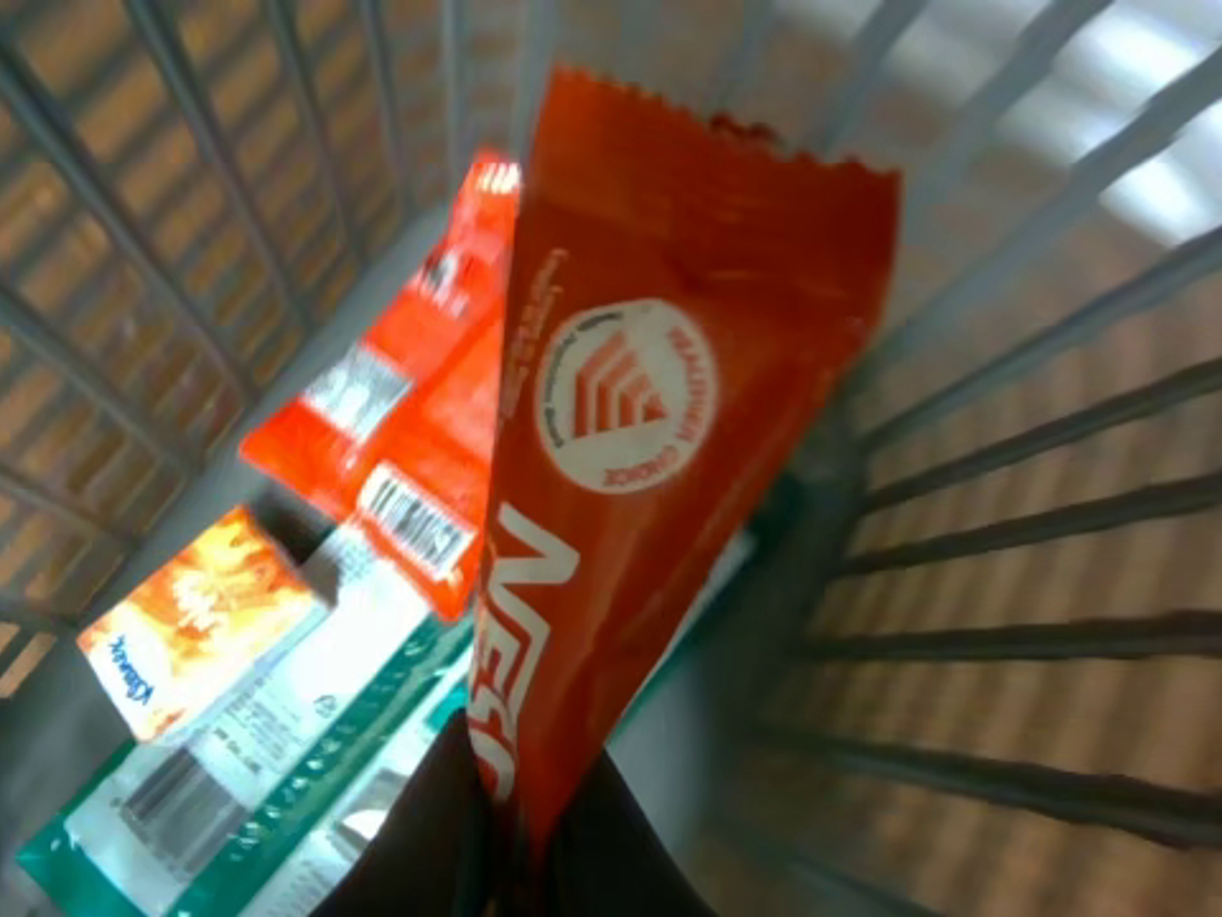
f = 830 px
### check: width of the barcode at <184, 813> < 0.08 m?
Yes

